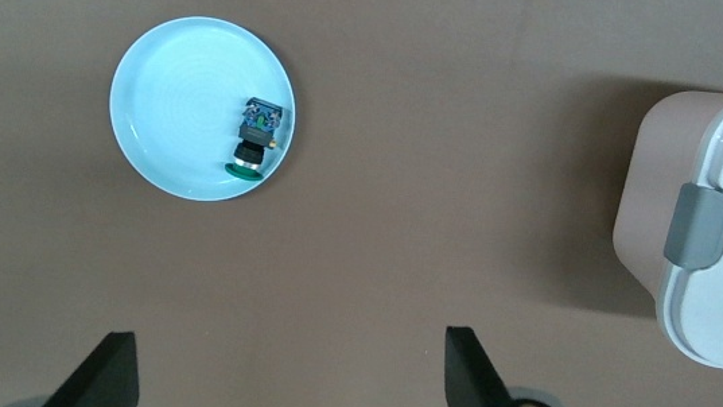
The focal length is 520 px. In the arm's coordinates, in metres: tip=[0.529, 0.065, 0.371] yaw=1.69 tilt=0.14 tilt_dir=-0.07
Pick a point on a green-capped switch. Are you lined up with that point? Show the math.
Green-capped switch: pixel (257, 139)
Going straight down, the gripper lands at: (327, 119)
Gap right in the image ≈ -0.066 m
Gap up in the image ≈ -0.013 m
Image right, in the arm's axes = (cos(yaw), sin(yaw)) = (cos(1.69), sin(1.69)) = (-0.119, 0.993)
Image up, in the arm's axes = (-sin(yaw), cos(yaw)) = (-0.993, -0.119)
Move = gap right · image right + gap up · image up = -0.066 · (-0.119, 0.993) + (-0.013) · (-0.993, -0.119) = (0.021, -0.064) m
Goal = tip + move = (0.529, 0.065) + (0.021, -0.064) = (0.550, 0.001) m
Distance to move = √(0.021² + (-0.064)²) = 0.067 m
Lined up (within 0.02 m)? 0.067 ≥ 0.02, so no
